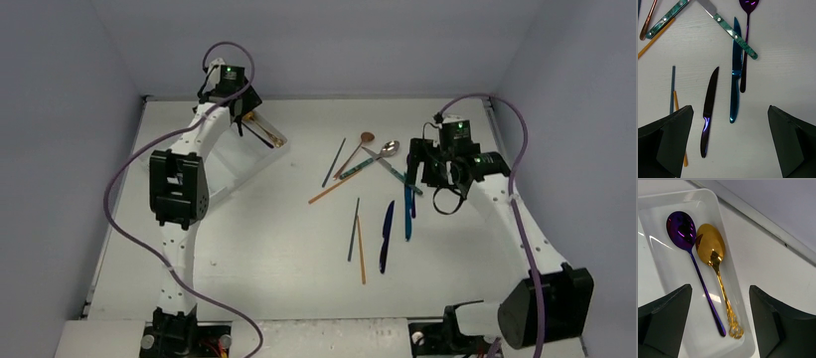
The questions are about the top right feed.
The lateral offset of the purple knife @ (709, 107) from the gripper fingertips is 4.4 centimetres to the left.
Only counting the approach direction, the purple knife @ (709, 107) is forward of the fingertip plane by 9.4 centimetres.
